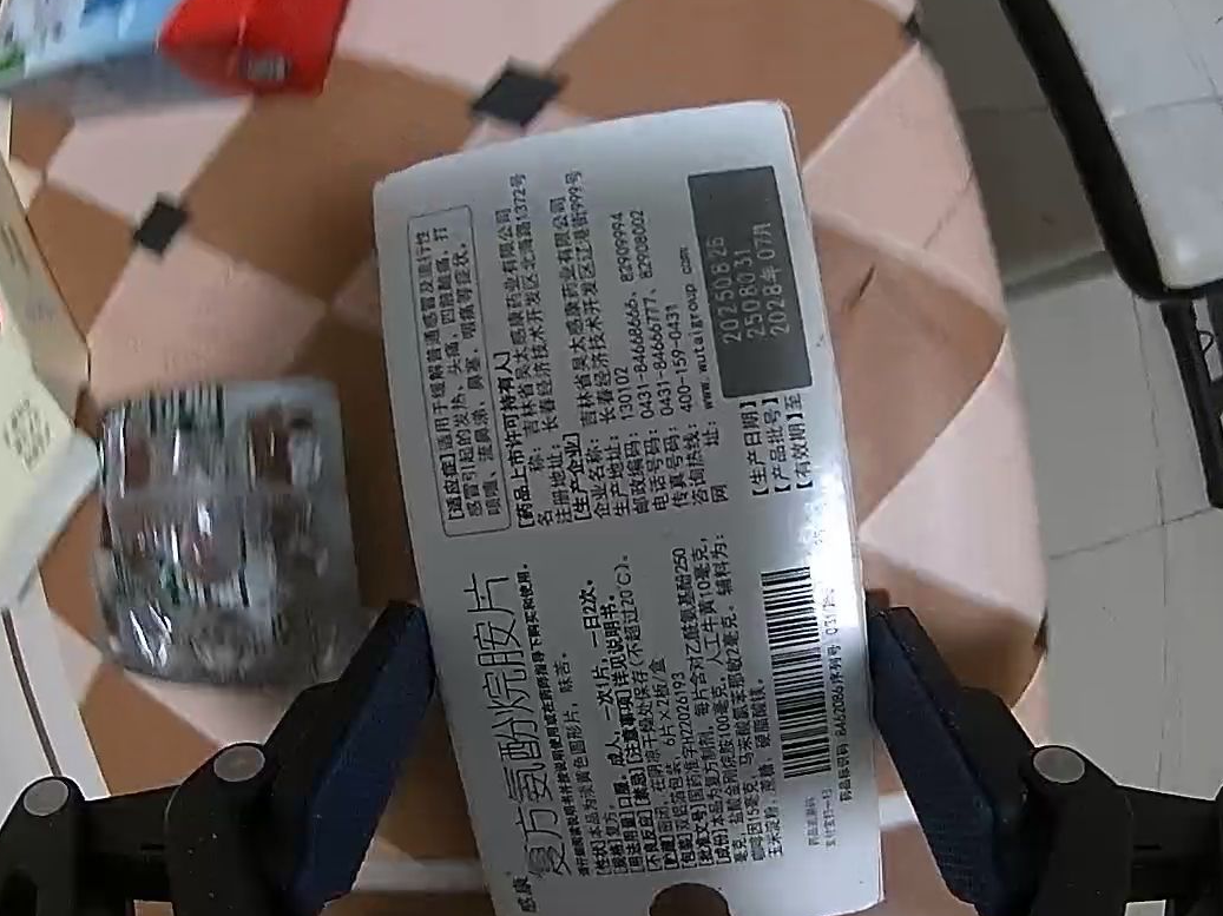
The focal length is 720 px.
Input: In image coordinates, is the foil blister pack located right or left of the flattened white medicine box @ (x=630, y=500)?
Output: Left.
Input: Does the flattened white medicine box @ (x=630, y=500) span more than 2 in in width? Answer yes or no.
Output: Yes.
